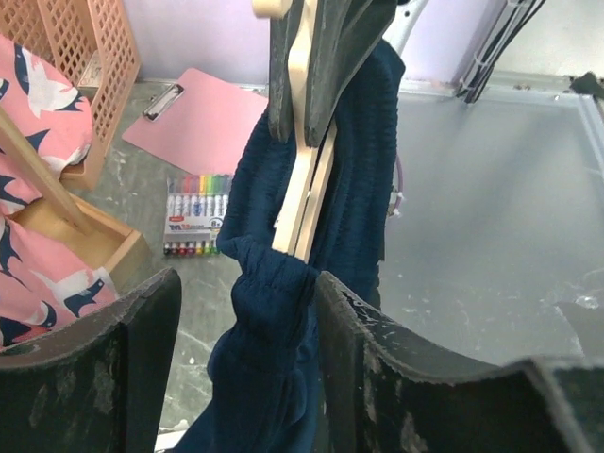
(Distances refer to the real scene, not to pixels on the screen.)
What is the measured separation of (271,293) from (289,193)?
0.041 m

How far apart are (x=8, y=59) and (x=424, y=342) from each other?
67.8cm

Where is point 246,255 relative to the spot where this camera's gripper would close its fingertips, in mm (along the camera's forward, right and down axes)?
(10, -2, -7)

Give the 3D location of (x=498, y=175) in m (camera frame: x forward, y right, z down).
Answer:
(0.722, 0.332, -0.087)

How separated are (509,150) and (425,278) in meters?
0.316

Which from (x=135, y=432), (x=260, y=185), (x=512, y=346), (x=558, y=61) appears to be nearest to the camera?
(x=135, y=432)

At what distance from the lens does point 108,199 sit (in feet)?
2.090

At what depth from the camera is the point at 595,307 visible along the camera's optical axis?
0.610 m

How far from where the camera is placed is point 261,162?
0.188m

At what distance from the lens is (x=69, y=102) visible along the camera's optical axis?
1.971ft

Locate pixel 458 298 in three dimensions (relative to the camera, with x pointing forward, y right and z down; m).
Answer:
(0.597, 0.220, 0.102)

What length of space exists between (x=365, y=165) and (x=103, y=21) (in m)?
0.621

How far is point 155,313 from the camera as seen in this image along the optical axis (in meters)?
0.104

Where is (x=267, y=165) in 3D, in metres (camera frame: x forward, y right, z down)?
(0.187, -0.016, -0.028)

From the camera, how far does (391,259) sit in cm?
62.1

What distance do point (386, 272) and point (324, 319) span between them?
0.508m

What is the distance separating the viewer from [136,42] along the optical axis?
77.0 centimetres

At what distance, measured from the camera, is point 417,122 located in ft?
2.526

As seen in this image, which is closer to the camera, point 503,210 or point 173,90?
point 503,210

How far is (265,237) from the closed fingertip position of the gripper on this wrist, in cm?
2.9

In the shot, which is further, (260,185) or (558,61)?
(558,61)

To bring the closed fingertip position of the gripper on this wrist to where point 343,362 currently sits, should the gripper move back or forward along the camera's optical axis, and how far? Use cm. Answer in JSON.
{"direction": "back", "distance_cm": 5.8}

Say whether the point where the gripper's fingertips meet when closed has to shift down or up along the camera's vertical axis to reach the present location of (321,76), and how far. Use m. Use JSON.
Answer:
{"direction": "up", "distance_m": 0.070}

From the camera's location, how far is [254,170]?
7.41 inches

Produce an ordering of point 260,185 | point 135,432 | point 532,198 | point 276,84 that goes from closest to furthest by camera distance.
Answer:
1. point 135,432
2. point 276,84
3. point 260,185
4. point 532,198

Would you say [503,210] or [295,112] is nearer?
[295,112]

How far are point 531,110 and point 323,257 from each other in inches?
29.87
